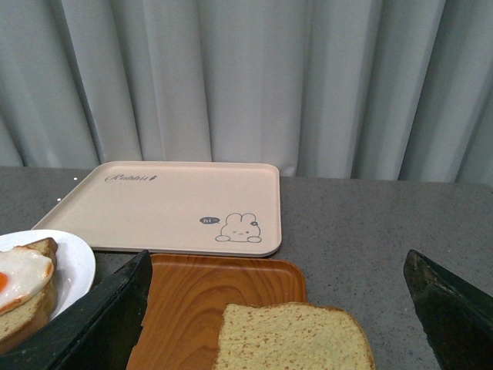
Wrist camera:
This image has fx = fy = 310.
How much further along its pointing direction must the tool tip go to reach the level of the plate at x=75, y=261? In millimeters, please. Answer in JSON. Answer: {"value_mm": 208}
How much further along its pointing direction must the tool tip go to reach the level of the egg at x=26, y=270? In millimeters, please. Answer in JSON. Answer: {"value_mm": 172}
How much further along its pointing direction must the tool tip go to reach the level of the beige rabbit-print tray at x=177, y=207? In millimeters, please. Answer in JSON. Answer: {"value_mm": 363}
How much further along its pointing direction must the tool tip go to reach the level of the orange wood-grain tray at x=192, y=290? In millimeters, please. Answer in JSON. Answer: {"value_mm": 185}
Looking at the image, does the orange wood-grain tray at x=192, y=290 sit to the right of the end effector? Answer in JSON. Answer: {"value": false}
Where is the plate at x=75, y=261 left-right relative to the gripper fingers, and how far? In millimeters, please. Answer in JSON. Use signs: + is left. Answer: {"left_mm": 223}
